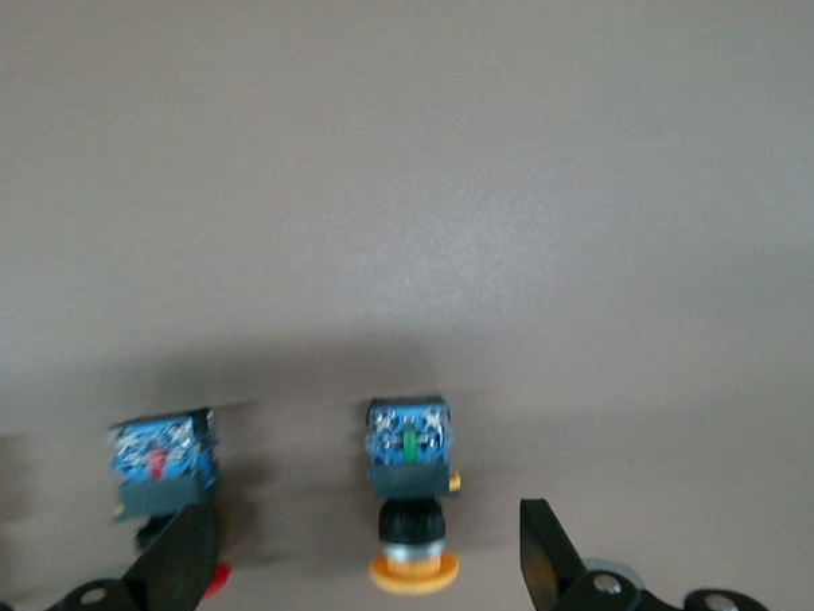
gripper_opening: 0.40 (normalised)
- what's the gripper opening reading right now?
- 0.40 (normalised)
- Is the separation between the yellow button at x=412, y=501 and the tool tip below 4.8 inches? Return JSON.
- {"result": true}
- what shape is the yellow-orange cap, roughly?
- Round, like a disc
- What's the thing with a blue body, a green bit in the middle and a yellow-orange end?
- It looks like an industrial push-button switch with a blue contact block.
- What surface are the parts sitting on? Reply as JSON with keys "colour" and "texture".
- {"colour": "grey", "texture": "smooth, plain"}
